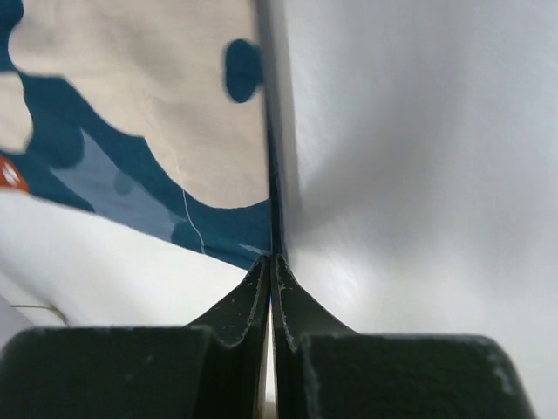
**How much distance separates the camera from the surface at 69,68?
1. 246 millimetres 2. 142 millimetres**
2

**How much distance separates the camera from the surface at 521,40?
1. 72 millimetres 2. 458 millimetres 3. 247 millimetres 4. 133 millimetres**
1

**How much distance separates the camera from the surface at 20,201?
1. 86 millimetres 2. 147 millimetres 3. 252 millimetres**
3

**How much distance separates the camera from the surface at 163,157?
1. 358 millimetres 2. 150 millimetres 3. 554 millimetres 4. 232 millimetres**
2

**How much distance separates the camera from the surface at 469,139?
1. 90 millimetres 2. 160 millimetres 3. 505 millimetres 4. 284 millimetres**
1

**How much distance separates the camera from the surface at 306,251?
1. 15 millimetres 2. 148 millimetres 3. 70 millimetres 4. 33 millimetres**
2

